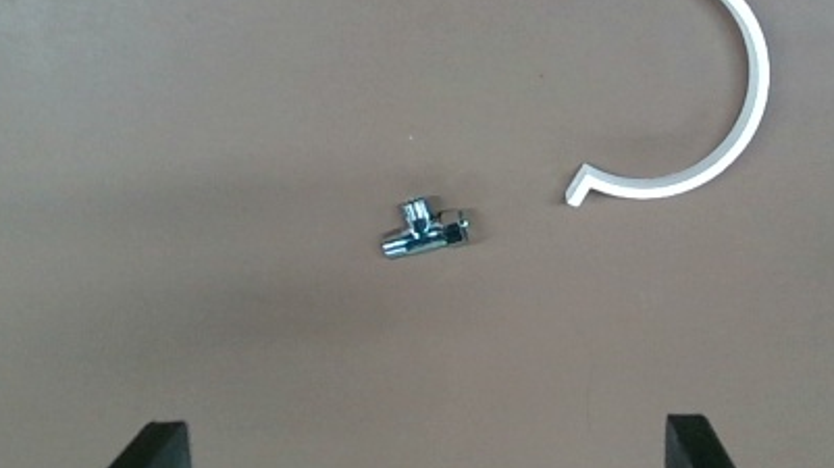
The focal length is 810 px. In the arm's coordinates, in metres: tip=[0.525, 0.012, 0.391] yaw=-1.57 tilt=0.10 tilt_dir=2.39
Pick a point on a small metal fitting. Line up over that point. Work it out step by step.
Small metal fitting: at (427, 231)
Going straight down, the gripper lands at: (506, 130)
Offset right in the image ≈ -0.054 m
Offset up in the image ≈ -0.066 m
Image right, in the arm's axes = (cos(yaw), sin(yaw)) = (cos(-1.57), sin(-1.57)) = (0.001, -1.000)
Image up, in the arm's axes = (-sin(yaw), cos(yaw)) = (1.000, 0.001)
Move = offset right · image right + offset up · image up = -0.054 · (0.001, -1.000) + (-0.066) · (1.000, 0.001) = (-0.066, 0.054) m
New position = tip + move = (0.525, 0.012) + (-0.066, 0.054) = (0.459, 0.066) m
Length of the move = √((-0.066)² + 0.054²) = 0.085 m
Lined up already (within 0.02 m)? 0.085 ≥ 0.02, so no
